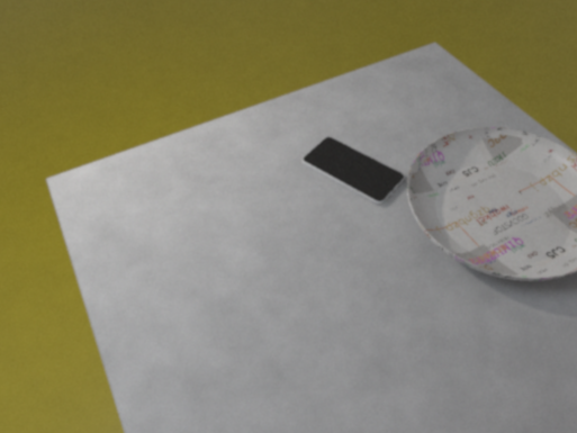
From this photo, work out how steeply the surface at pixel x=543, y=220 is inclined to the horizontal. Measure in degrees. Approx. 0°
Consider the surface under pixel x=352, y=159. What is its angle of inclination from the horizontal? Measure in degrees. Approx. 0°
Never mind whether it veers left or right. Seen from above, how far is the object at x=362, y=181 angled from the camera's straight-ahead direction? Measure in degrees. Approx. 46°
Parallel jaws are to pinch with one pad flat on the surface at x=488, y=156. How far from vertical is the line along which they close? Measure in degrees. Approx. 24°
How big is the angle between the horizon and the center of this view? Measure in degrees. Approx. 50°
